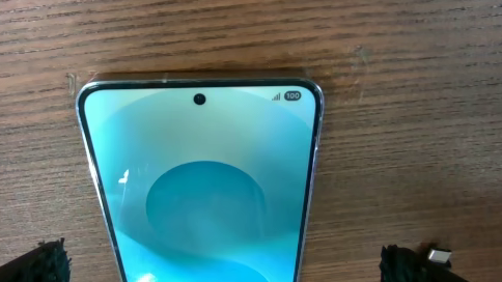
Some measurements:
Question: Where's the phone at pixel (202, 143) relative to you, gripper frame, all three ways in m? Reply in plain English.
Answer: 0.008m left, 0.027m up and 0.021m forward.

